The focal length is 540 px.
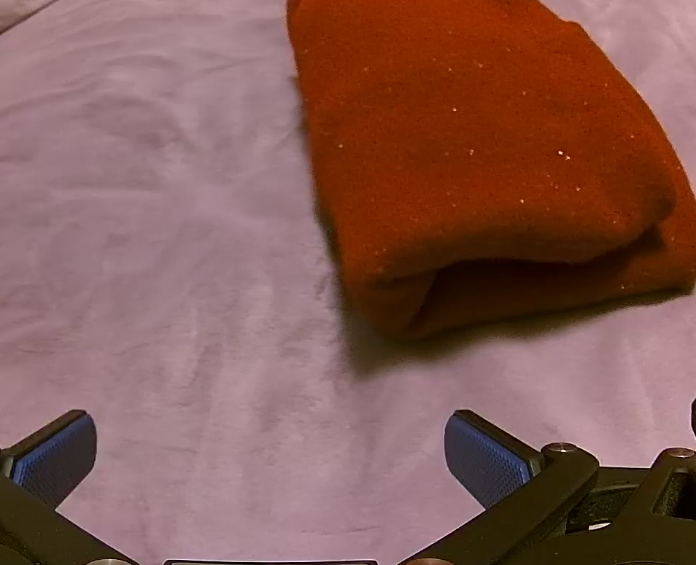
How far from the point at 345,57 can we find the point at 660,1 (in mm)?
471

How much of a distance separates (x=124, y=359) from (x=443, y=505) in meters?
0.196

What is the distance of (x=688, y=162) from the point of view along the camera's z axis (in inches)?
14.01

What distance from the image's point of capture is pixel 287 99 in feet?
1.439

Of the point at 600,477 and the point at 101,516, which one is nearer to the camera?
the point at 600,477

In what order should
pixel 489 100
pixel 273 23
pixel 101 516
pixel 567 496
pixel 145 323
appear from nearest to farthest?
pixel 567 496 → pixel 101 516 → pixel 489 100 → pixel 145 323 → pixel 273 23

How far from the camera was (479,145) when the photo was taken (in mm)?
265

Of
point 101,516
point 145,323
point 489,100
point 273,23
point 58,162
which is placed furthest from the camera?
point 273,23

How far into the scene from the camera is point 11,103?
1.653 ft

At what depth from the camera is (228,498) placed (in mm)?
249

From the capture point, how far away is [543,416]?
25.8 centimetres

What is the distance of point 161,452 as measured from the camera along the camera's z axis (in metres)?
0.265

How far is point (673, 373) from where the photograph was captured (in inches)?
10.24

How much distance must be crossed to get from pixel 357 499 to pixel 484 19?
0.980 feet

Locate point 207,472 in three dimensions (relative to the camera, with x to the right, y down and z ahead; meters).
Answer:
(-0.068, 0.096, 0.258)

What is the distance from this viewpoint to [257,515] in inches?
9.60

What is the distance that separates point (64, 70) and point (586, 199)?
552mm

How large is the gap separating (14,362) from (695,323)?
1.376 feet

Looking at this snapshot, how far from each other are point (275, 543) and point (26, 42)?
2.303 ft

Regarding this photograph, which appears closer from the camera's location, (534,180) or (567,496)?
(567,496)

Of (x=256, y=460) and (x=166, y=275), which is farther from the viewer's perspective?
(x=166, y=275)

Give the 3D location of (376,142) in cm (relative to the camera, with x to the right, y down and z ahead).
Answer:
(1.5, -7.2, 27.7)

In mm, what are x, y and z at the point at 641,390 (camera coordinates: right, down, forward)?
(158, 56, 258)
